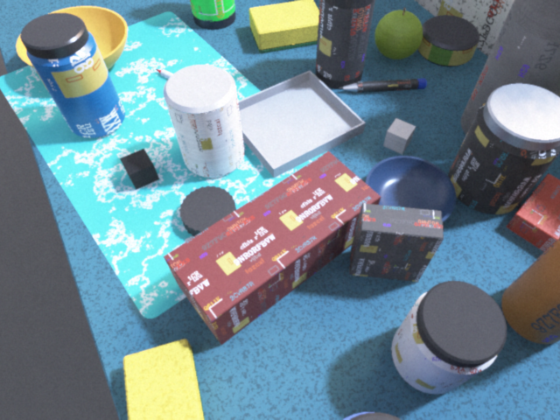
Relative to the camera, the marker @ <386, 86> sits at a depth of 58 centimeters.
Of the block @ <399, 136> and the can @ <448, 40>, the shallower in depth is the block.
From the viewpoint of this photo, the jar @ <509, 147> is 39 centimeters away.
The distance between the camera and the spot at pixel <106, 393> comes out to 95 centimeters.
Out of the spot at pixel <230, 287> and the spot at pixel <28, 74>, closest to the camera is the spot at pixel <230, 287>.
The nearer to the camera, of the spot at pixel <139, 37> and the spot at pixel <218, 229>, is the spot at pixel <218, 229>.
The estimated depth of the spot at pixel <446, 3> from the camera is 70 centimeters.
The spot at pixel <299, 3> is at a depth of 65 centimeters.
